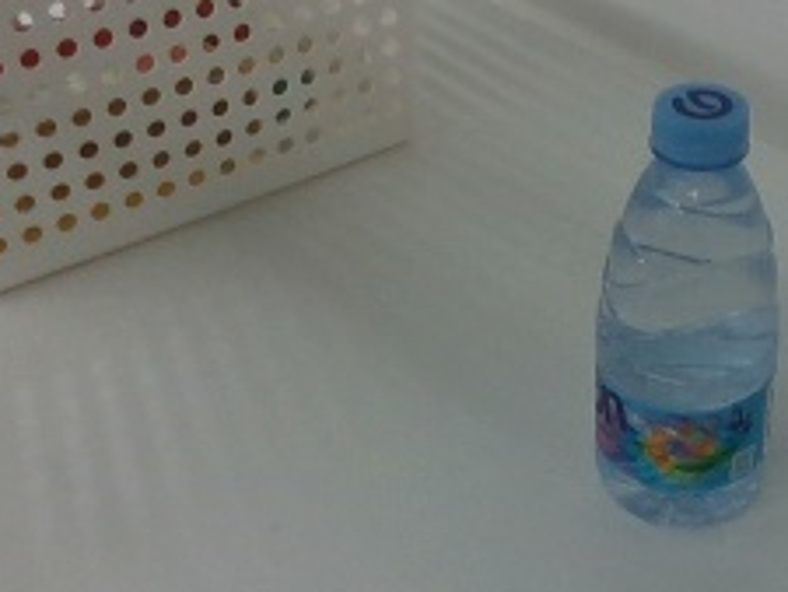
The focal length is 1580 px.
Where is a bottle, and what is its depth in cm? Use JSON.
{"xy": [691, 281], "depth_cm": 52.1}
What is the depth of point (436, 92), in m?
0.80
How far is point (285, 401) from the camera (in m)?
0.62
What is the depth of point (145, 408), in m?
0.61
